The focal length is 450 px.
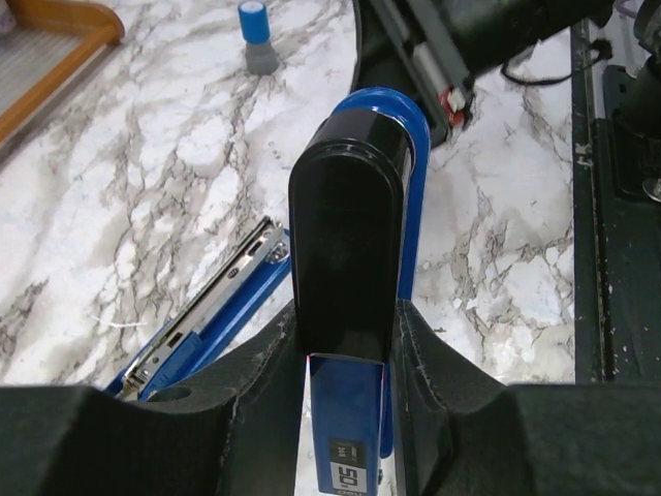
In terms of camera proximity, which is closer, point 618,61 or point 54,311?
point 54,311

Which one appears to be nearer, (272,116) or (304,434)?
(304,434)

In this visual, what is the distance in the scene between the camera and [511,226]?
1.158ft

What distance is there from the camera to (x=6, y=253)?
359 millimetres

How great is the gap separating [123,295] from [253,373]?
0.280 m

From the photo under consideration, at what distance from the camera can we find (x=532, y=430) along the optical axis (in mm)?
32

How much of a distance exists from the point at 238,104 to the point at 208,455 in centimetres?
44.4

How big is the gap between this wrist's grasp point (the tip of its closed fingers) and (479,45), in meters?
0.177

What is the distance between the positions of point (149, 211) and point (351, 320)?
1.012 ft

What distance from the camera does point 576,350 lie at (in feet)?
0.949

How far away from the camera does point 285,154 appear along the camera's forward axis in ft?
1.350

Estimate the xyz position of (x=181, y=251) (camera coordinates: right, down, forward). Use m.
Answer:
(-0.113, 0.003, 0.352)

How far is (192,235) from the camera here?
0.362 m

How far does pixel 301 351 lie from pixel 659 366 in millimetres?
281

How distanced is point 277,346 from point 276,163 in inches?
12.60

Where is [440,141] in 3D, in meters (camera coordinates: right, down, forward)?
(0.064, -0.062, 0.256)

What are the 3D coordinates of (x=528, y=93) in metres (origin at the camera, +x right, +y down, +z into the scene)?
(0.209, -0.163, 0.454)

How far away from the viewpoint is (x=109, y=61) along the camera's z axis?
50.8 cm

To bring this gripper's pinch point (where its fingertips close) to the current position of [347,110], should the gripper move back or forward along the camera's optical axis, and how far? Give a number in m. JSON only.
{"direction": "back", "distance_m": 0.044}

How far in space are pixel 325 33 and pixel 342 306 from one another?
0.497 metres

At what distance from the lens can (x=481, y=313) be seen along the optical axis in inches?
12.18

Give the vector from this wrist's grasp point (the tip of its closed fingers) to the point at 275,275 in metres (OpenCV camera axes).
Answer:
(-0.046, -0.001, 0.179)

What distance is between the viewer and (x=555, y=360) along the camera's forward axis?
0.286 metres

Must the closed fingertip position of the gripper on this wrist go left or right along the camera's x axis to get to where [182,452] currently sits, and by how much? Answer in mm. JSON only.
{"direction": "left", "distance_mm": 23}

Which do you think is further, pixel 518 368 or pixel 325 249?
pixel 518 368

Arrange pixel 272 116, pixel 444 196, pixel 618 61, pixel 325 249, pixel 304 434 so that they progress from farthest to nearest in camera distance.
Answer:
pixel 618 61 > pixel 272 116 > pixel 444 196 > pixel 304 434 > pixel 325 249

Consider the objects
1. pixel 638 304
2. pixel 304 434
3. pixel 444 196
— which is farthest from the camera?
pixel 444 196
